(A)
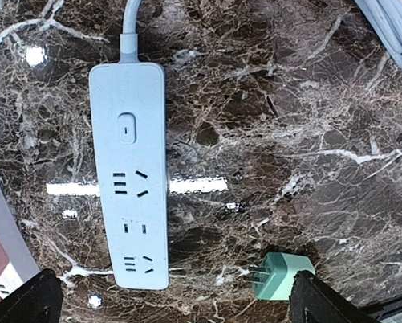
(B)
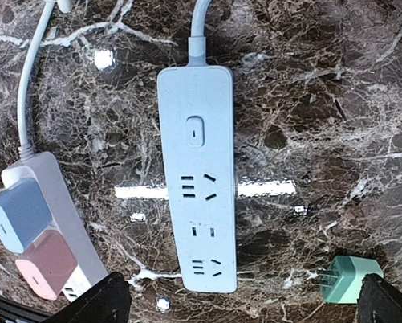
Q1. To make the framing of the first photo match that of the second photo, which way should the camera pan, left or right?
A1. left

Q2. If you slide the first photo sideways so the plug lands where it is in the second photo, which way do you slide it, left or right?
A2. right

